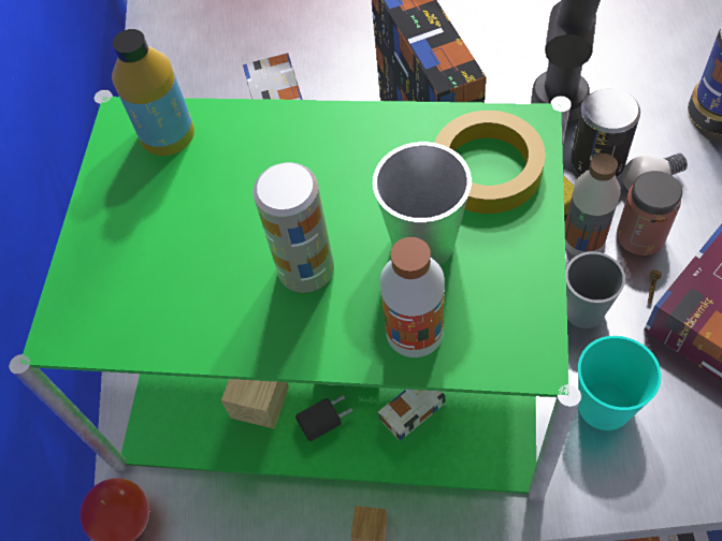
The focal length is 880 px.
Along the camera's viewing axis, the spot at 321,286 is 0.799m out.
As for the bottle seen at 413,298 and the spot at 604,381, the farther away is the spot at 604,381.
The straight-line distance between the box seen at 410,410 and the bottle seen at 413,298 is 0.363m.
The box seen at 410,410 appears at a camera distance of 1.013m.
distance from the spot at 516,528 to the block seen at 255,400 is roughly 0.324m
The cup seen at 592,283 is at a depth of 1.082m.
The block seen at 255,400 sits 1.001m from the camera.
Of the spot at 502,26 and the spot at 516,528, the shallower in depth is the spot at 516,528.
